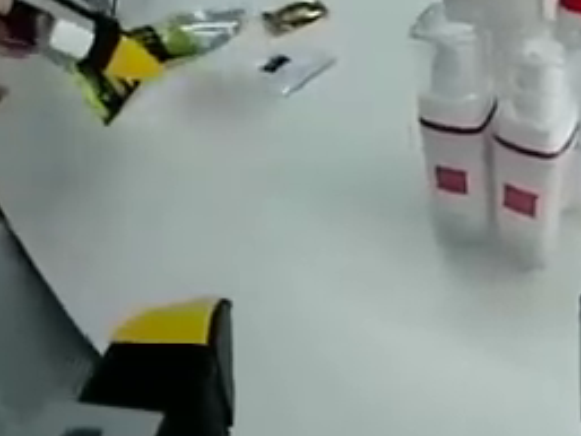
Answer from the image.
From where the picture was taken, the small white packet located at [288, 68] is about 39.5 cm away.
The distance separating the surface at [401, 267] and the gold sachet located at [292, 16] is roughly 32.2 cm.
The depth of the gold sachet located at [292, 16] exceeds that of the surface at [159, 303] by 18.6 cm.
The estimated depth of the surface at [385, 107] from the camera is 32.6 cm.
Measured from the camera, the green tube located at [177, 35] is 34.2 cm away.
